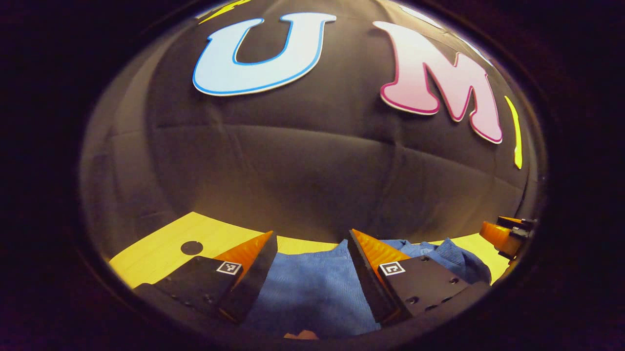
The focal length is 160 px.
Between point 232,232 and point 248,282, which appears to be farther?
point 232,232

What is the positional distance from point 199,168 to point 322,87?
0.935ft

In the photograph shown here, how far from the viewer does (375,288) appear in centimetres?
6.0

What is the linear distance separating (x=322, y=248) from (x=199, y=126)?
1.198 feet

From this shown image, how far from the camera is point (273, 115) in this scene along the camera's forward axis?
0.701 ft

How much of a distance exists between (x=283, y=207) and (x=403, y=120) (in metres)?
0.261

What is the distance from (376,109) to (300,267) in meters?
0.320

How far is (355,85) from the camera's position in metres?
0.191

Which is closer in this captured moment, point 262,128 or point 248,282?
point 248,282

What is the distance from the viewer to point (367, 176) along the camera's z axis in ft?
0.779

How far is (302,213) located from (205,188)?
21.6cm

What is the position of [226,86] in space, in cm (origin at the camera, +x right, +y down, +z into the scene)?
(-15.1, -18.7, 19.3)

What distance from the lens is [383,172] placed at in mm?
234

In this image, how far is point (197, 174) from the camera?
265mm

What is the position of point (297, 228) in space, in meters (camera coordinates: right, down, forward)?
(-0.029, 0.105, 0.283)

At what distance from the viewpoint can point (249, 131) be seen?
223 mm

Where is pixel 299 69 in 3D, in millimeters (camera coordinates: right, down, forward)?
(-22, -198, 186)

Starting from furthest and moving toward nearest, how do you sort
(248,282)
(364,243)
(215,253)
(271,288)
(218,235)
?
(218,235) > (215,253) > (271,288) > (364,243) > (248,282)

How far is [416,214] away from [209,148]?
429 millimetres

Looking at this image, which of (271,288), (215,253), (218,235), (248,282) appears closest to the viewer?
(248,282)

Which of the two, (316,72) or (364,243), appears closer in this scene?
(364,243)

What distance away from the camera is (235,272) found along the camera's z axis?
6.2 cm

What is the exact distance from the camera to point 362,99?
198 mm
